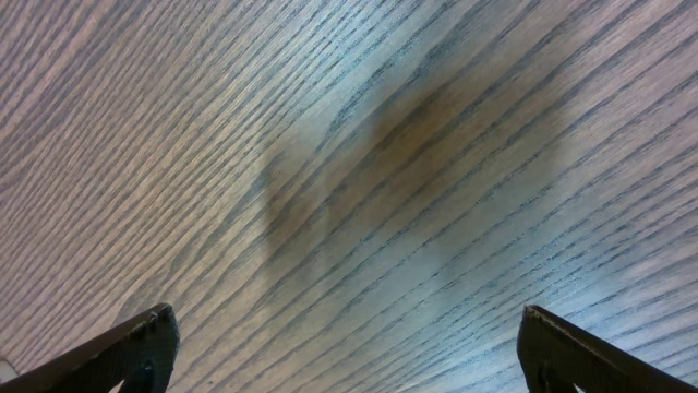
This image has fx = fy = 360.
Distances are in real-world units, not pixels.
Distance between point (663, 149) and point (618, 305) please 62 mm.
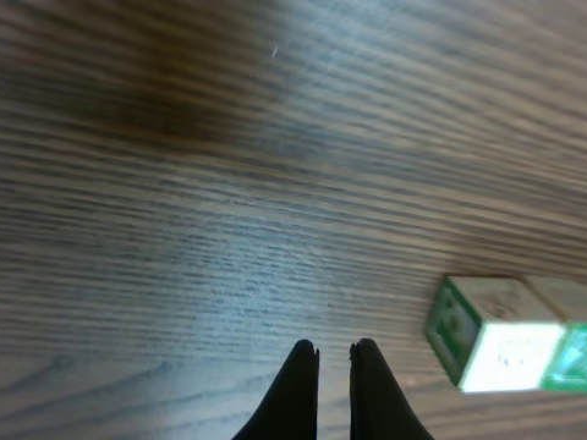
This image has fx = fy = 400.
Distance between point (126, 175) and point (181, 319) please 52 mm.
